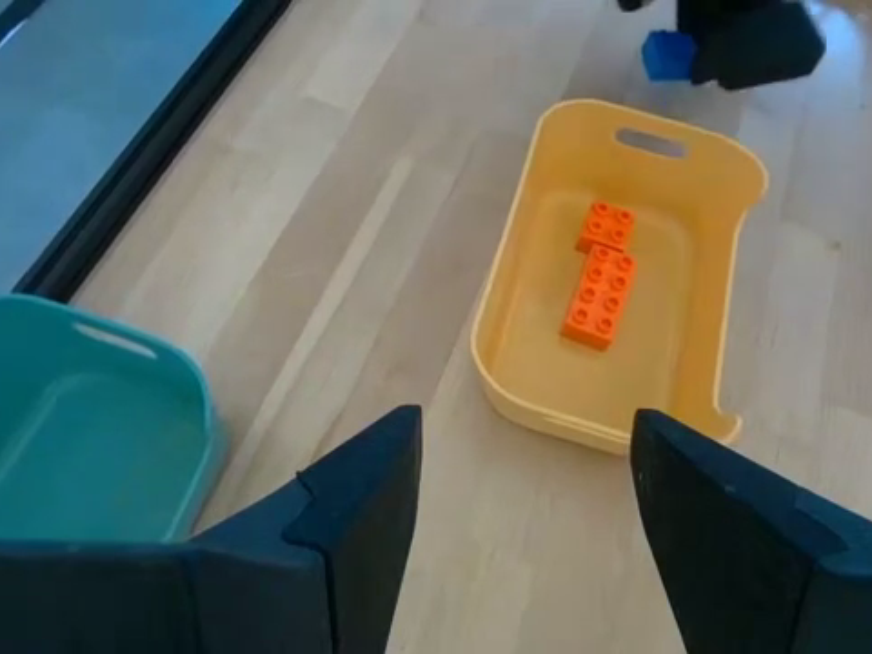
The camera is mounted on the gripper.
Q: Would cropping away the right half of the photo leave the part of the teal plastic bin at (53, 442) in it?
A: Yes.
Q: For someone standing behind the camera and looking the same way, is the small orange block at (611, 266) to their right or left?
A: Right.
